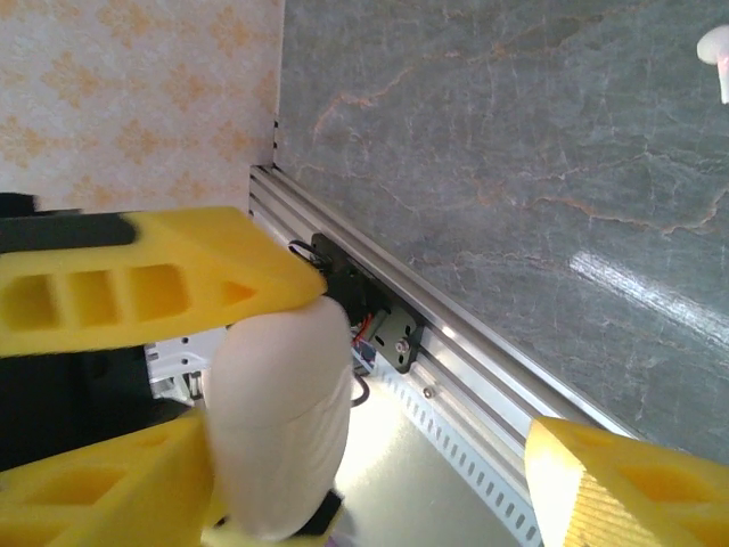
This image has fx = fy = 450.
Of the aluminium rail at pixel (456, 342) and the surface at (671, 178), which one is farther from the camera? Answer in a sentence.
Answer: The aluminium rail at pixel (456, 342) is further.
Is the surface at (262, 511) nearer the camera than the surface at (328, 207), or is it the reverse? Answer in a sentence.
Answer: That would be the surface at (262, 511).
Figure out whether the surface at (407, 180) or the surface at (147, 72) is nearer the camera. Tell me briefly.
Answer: Closer: the surface at (407, 180)
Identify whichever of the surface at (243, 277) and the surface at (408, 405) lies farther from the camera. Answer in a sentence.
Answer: The more distant is the surface at (408, 405).
